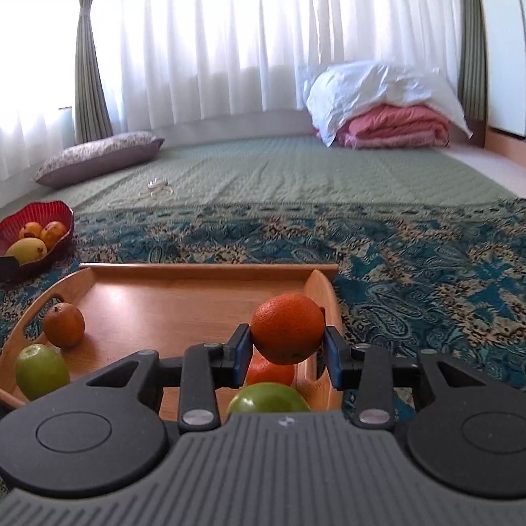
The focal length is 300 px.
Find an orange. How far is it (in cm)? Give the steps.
Location: (287, 325)
Edges: (257, 348), (320, 308)
Span in pixels = sqrt((320 - 257)^2 + (348 - 308)^2) = 75 px
Actual span ≈ 3.3 cm
Distance = focal length * actual span / span in pixels = 300 * 3.3 / 75 = 13.2 cm
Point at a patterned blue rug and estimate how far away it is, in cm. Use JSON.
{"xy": [474, 283], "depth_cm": 32.6}
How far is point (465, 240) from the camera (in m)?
0.439
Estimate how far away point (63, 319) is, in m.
0.244
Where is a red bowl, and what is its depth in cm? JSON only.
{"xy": [40, 212], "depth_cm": 50.7}
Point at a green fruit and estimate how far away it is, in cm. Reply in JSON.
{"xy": [267, 397], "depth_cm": 16.1}
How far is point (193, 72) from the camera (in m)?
1.366
